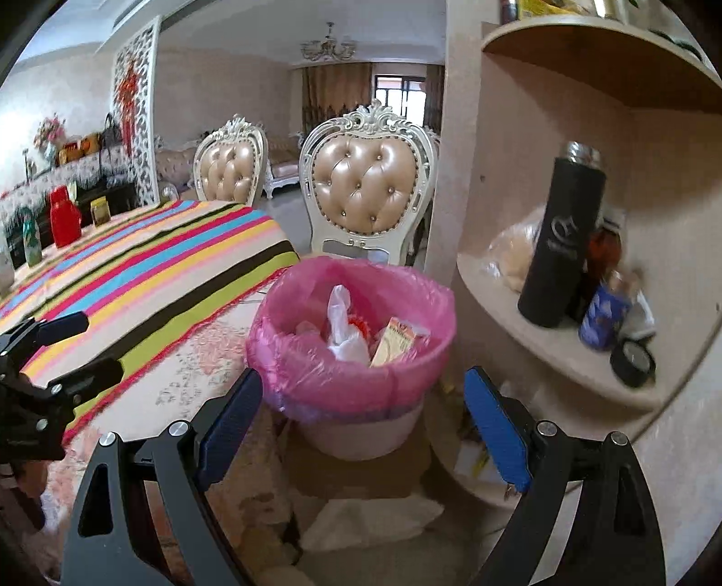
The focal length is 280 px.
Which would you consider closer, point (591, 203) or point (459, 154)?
point (591, 203)

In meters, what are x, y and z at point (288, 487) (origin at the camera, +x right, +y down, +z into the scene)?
(-0.145, 0.383, 0.445)

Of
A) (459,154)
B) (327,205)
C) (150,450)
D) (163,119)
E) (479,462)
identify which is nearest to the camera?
(150,450)

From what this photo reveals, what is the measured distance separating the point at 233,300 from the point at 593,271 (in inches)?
18.54

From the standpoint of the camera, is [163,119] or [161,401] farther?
[163,119]

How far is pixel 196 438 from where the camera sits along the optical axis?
0.220 feet

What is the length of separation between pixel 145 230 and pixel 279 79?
5.36 metres

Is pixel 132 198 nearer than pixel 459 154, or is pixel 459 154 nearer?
pixel 459 154

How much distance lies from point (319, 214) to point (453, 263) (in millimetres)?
755

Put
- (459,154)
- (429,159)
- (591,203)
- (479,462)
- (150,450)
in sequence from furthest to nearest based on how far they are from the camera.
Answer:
(429,159)
(479,462)
(459,154)
(591,203)
(150,450)

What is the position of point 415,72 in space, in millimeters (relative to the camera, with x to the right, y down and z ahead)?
(985, -4024, 3879)

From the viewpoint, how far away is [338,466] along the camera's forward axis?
39.8 cm

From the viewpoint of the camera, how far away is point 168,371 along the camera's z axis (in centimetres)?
24.1

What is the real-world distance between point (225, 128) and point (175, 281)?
128.9cm

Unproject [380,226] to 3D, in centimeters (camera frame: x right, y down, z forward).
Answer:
(7.2, -24.8, 102.2)

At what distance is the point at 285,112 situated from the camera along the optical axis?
4664mm

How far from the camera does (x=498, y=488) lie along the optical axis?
40.6cm

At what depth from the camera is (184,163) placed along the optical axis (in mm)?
2753

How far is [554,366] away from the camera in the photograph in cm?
24.8

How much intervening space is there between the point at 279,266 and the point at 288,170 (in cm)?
415.0

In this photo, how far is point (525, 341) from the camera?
0.28 metres

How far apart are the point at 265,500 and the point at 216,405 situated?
40.5 cm

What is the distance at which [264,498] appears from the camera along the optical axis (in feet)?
1.11
